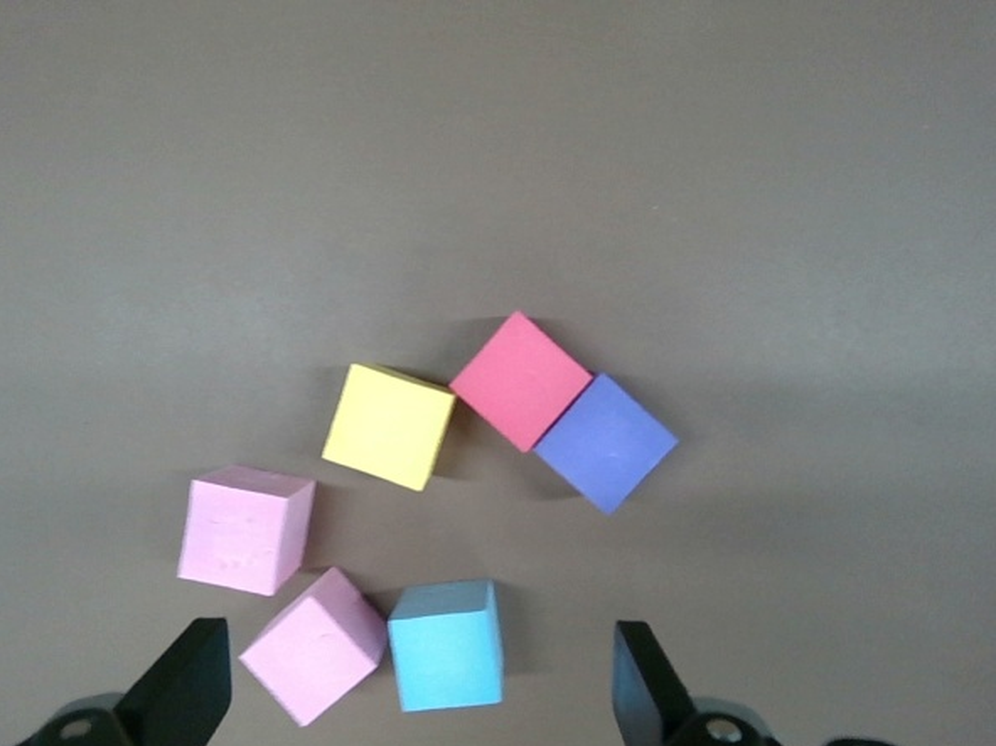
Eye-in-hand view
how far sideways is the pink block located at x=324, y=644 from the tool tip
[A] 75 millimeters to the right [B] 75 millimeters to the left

B

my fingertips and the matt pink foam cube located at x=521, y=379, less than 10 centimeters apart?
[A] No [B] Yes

A

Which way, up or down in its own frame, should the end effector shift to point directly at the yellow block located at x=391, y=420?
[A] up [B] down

A

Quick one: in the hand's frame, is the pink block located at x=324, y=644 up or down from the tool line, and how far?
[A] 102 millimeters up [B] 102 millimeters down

B

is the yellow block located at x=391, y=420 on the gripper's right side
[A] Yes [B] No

B

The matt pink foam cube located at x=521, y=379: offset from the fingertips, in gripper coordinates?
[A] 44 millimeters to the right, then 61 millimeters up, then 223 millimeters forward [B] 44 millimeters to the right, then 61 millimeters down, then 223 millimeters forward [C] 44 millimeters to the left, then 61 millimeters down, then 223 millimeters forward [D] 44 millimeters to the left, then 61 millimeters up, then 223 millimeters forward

A

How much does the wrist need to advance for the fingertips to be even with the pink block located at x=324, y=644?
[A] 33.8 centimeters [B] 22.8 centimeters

B

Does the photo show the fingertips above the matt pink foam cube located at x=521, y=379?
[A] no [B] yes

A

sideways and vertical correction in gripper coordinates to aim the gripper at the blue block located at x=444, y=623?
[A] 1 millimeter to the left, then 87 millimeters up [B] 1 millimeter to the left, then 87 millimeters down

B

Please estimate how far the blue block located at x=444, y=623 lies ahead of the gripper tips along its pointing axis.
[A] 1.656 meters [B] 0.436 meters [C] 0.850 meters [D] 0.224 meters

D

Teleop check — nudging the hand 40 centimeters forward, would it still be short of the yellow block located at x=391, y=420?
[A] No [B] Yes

A

